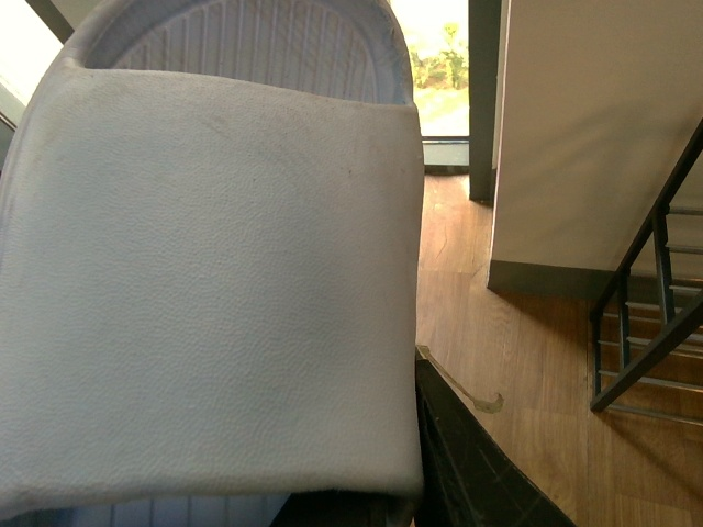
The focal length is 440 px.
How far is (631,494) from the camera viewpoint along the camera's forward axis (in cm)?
61.2

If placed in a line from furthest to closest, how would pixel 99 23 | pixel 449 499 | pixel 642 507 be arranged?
pixel 642 507
pixel 99 23
pixel 449 499

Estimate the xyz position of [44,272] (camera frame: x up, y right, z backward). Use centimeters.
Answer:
(0.0, -4.5, -6.4)

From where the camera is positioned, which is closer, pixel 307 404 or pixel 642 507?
pixel 307 404

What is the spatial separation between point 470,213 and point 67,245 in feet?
3.000

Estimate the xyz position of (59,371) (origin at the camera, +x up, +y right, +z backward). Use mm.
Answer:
(-14, -41, -60)

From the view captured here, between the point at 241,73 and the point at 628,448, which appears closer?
the point at 241,73

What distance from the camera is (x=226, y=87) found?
2.80 inches

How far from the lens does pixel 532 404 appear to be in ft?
2.280

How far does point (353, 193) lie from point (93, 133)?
4.2 cm

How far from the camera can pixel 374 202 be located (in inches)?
2.91

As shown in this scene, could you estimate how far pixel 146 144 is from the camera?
68 mm

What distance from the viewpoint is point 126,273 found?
6.3cm

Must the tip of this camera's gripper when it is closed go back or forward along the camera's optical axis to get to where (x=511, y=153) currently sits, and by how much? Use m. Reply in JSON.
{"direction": "forward", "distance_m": 0.450}

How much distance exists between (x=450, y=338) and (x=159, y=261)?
75.0 centimetres

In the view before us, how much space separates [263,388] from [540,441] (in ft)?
2.360

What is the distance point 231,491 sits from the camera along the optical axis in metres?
0.058

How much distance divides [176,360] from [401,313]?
36 millimetres

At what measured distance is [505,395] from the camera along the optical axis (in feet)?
2.322

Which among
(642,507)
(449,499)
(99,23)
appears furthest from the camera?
(642,507)

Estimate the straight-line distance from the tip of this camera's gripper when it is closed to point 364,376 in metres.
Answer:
0.035

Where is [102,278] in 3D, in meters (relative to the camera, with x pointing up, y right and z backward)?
(-0.001, -0.036, -0.063)

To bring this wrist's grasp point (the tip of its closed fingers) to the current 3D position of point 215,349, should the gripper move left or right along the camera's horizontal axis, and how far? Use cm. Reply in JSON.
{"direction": "left", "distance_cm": 2.8}

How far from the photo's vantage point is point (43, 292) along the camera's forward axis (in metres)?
0.063

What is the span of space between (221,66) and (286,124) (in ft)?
0.131

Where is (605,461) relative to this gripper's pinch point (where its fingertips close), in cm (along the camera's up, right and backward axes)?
(-26.1, 36.6, -53.7)
